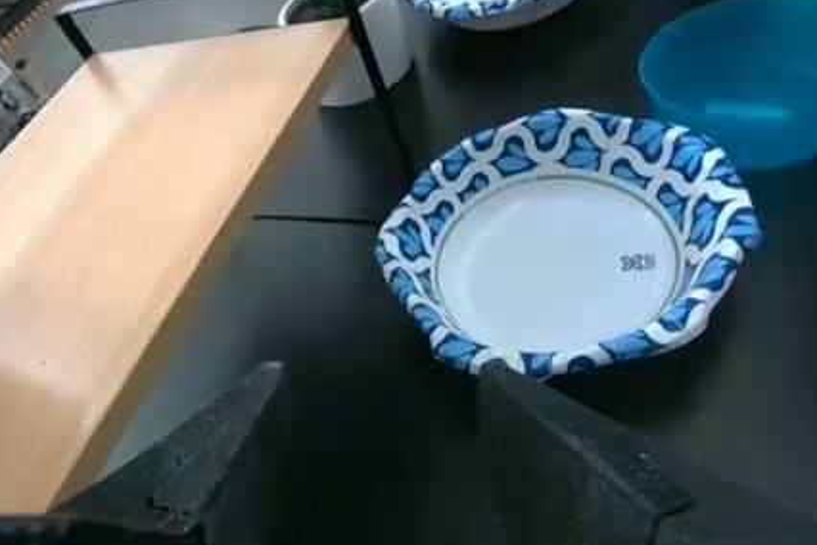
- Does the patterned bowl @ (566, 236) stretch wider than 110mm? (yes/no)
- yes
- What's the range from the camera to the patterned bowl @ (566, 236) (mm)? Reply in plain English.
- The distance between the lens and the patterned bowl @ (566, 236) is 357mm.
